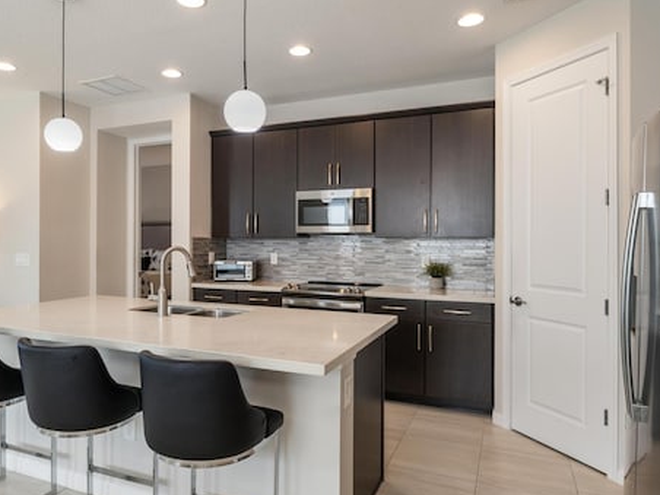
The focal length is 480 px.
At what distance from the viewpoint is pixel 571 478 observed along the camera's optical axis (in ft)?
9.07

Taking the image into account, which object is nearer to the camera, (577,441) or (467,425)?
(577,441)

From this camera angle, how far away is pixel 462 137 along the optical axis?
397 centimetres

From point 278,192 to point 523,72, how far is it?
2332 mm

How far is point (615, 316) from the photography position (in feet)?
8.95

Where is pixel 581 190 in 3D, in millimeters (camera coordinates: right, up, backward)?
(1465, 336, -2905)

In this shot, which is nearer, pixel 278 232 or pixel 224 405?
pixel 224 405

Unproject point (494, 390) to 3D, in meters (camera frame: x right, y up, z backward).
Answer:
(1.19, -1.04, -3.61)

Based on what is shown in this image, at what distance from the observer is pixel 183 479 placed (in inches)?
86.5

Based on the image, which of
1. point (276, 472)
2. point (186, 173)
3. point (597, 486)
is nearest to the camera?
point (276, 472)

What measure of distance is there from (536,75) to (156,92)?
3293 millimetres

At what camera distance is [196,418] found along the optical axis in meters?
1.59

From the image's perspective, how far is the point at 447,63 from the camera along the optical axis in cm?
385

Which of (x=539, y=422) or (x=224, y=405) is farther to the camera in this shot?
(x=539, y=422)

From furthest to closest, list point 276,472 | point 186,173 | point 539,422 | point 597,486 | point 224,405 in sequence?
point 186,173
point 539,422
point 597,486
point 276,472
point 224,405

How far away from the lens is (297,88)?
442 cm

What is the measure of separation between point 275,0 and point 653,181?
2.16 meters

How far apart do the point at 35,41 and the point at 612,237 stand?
3885 mm

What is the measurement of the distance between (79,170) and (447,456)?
435 centimetres

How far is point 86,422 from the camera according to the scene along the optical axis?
1.84m

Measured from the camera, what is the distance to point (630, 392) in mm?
1734

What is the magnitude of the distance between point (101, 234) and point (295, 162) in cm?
228

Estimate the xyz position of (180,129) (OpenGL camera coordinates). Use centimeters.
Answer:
(-148, 117, -460)
